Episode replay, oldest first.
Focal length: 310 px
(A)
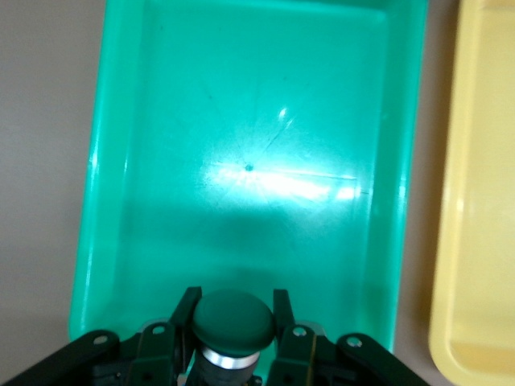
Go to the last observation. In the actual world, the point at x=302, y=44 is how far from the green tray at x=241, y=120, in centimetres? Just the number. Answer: 8.4
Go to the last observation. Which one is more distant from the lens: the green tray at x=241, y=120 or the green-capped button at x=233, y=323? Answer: green tray
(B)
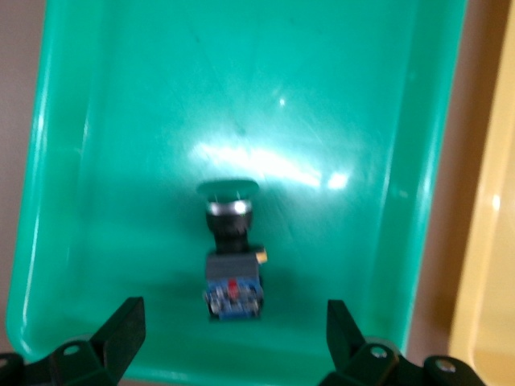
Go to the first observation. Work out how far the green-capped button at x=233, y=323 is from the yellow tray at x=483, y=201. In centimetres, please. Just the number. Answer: 24.3
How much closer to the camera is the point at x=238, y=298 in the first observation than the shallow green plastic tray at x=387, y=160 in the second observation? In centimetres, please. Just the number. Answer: 7.1
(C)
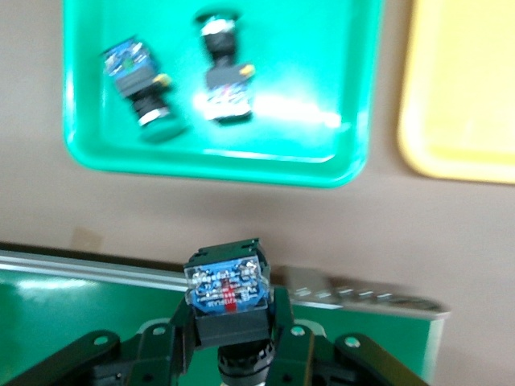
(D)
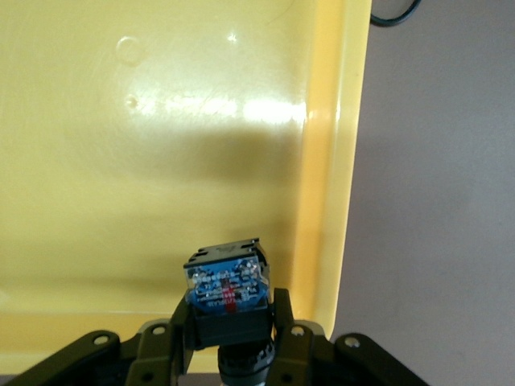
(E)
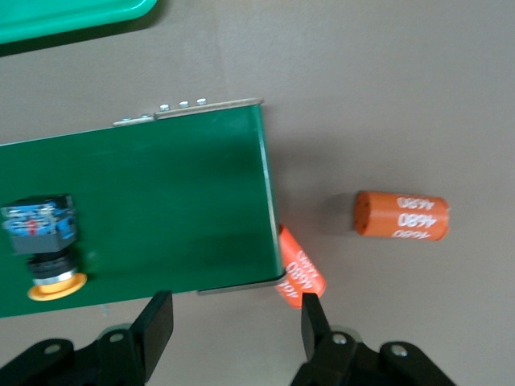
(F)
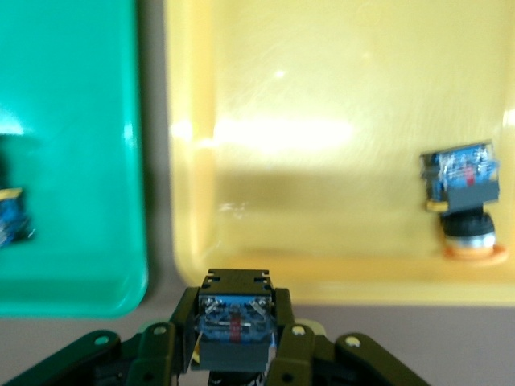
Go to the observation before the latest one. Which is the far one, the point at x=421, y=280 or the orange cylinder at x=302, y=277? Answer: point at x=421, y=280
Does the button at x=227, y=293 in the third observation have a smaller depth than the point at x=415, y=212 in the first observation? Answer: yes
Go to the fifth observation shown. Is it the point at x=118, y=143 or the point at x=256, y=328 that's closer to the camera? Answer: point at x=118, y=143
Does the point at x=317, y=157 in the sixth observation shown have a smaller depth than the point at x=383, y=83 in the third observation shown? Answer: yes
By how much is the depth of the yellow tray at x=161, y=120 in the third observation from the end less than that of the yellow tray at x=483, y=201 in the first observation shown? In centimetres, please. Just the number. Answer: 6.6
